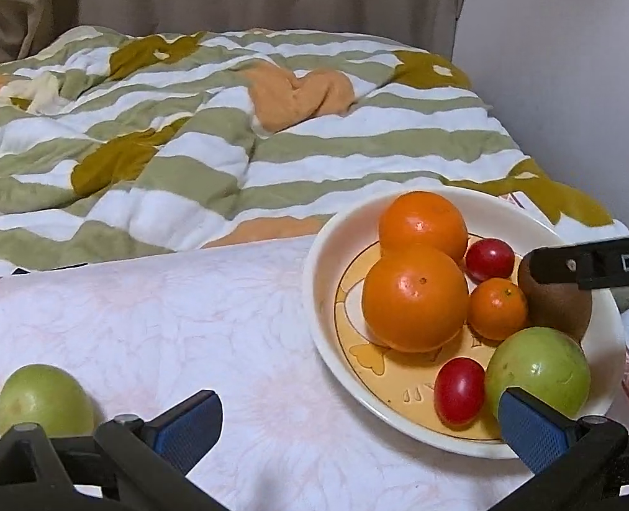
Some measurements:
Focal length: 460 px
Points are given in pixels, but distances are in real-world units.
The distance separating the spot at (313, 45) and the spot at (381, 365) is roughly 1000 mm.
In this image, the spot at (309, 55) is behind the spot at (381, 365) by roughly 746 mm.
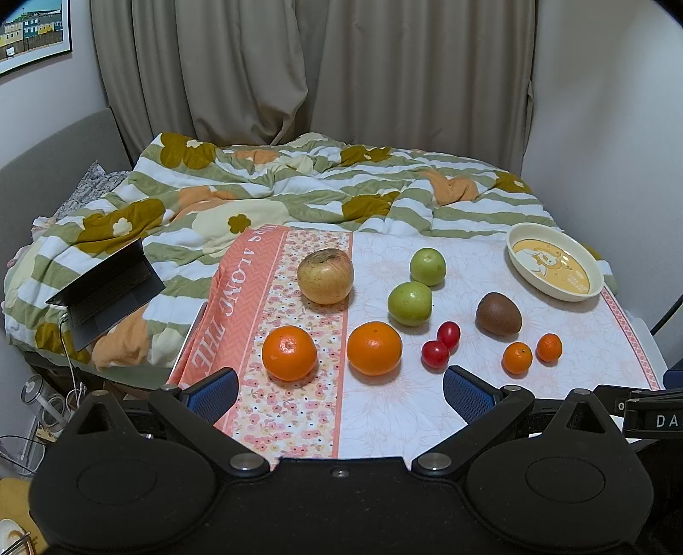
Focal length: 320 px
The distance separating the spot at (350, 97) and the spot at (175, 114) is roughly 866 mm.
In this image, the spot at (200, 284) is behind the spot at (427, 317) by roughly 347 mm.
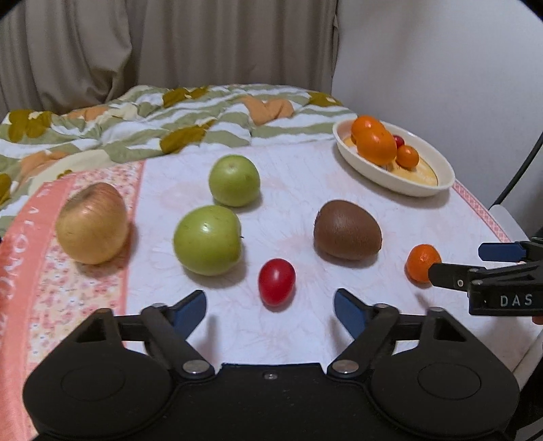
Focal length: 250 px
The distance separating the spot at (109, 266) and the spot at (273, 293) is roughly 148 mm.
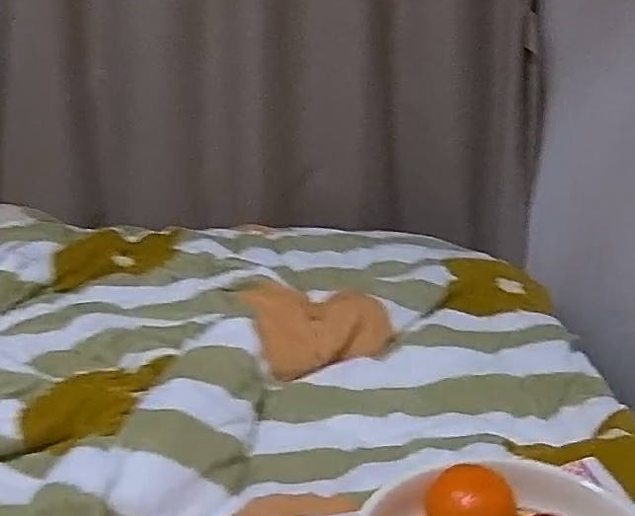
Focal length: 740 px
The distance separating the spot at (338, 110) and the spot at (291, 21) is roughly 207 mm.
